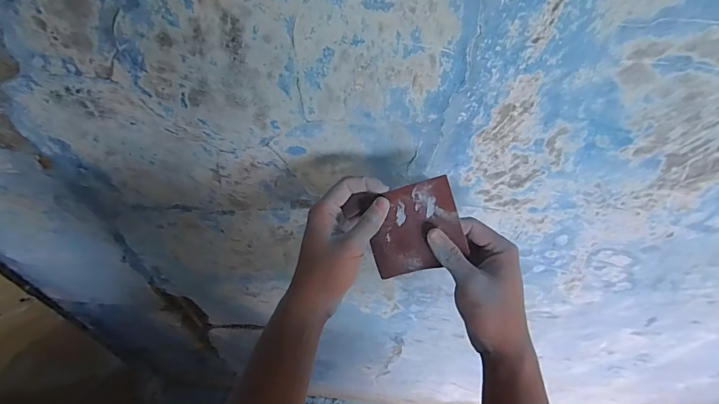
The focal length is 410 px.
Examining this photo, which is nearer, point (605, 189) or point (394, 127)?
point (394, 127)

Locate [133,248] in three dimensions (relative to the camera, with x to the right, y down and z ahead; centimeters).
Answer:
(-37.8, 7.8, 67.9)

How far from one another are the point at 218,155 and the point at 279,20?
201 millimetres

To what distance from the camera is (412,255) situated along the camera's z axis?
0.418 meters

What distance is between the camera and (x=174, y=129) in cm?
46.2

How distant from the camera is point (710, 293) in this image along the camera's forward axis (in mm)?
649

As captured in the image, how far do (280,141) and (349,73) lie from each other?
123mm

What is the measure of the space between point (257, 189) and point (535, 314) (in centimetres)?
57.6

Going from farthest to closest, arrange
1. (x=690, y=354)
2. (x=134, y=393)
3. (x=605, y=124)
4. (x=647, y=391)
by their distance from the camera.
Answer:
(x=134, y=393) > (x=647, y=391) > (x=690, y=354) > (x=605, y=124)

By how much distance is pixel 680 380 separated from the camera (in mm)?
1026

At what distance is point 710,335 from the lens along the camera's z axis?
790 mm

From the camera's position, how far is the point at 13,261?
77.2cm

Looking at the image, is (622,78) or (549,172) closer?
(622,78)

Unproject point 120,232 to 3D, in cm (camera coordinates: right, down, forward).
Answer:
(-38.0, 4.8, 64.7)

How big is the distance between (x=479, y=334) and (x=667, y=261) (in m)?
0.393

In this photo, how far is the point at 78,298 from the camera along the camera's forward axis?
88.5cm

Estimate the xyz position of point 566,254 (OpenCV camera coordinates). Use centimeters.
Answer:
(29.9, 7.6, 58.8)

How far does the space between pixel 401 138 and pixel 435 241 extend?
11.9 cm

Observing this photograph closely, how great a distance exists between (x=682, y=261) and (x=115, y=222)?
83.6 centimetres

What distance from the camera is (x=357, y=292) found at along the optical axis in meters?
0.747

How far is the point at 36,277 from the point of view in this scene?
822 mm

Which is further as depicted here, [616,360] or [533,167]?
[616,360]

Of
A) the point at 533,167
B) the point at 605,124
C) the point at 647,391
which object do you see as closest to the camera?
the point at 605,124
